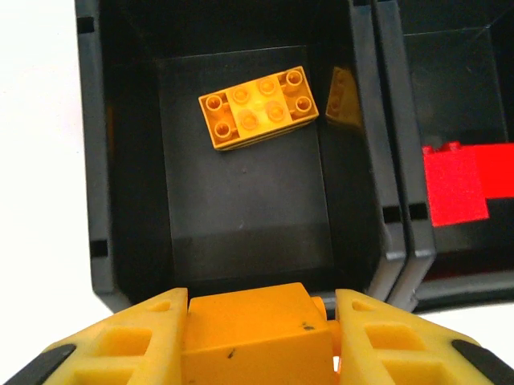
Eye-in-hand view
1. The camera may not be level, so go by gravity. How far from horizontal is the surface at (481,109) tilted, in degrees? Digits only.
1
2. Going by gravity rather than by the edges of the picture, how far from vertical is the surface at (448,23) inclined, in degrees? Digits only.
2
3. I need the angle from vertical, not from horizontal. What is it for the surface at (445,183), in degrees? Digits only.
88
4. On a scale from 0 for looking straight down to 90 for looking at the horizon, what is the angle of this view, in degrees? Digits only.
4
